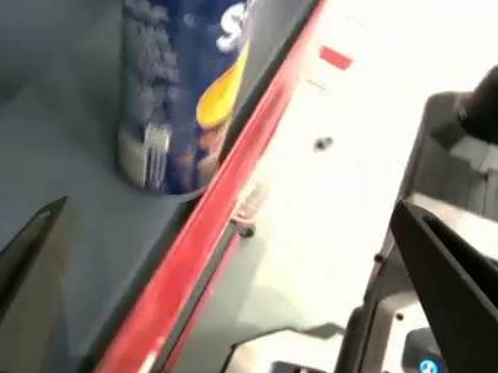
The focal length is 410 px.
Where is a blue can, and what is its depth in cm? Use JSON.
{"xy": [185, 35], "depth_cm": 16.6}
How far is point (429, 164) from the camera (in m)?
0.491
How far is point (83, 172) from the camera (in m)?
0.256
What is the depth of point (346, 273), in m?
1.384
